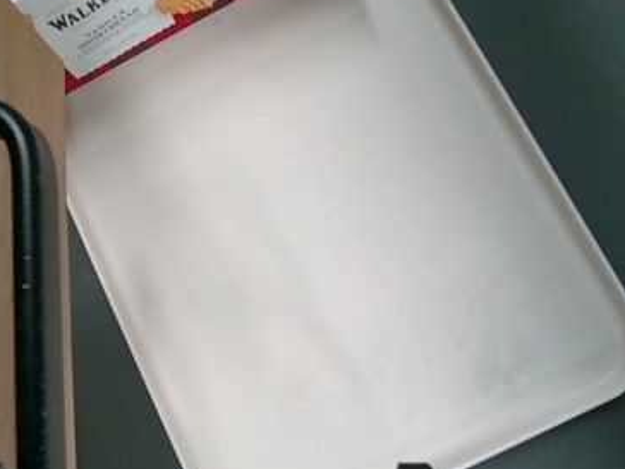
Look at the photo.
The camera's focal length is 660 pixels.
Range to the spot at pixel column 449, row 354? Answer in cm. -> about 39.5 centimetres
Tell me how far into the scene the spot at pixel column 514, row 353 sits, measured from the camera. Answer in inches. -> about 15.5 inches
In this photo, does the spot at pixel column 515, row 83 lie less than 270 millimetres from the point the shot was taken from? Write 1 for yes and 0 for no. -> 0
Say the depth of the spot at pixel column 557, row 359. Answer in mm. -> about 393 millimetres
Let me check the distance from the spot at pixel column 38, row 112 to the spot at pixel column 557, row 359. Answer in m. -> about 0.309 metres
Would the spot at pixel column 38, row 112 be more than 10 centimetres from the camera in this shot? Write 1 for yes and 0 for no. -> 1
